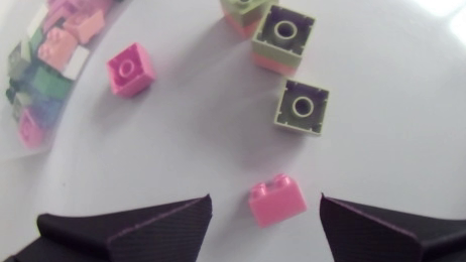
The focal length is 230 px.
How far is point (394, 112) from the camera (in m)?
0.167
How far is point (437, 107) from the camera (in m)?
0.168
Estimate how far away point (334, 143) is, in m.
0.165
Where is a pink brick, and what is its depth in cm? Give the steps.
Location: (277, 203)
Opposite edges: (251, 210), (299, 189)
Size in pixels = √((299 - 251)² + (210 - 189)²) = 52 px
Real size ≈ 3.1 cm
Depth = focal length · real size / size in pixels = 230 · 3.1 / 52 = 13.7 cm
